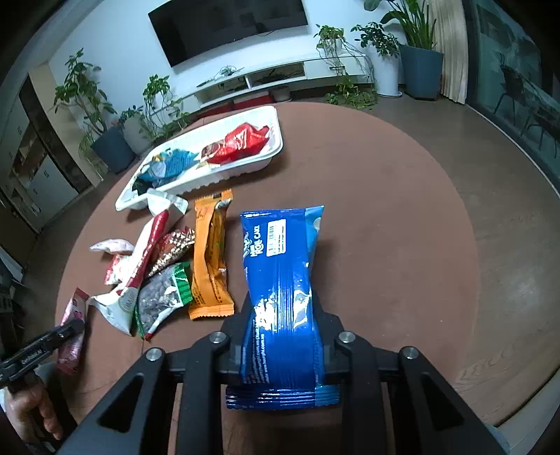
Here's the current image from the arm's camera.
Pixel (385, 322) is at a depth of twelve centimetres.
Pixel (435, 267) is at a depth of thirteen centimetres.
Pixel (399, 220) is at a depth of sixteen centimetres.
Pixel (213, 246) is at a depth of sixteen centimetres.
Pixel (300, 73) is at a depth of one hundred forty-three centimetres.
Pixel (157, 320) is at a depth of fifteen centimetres.
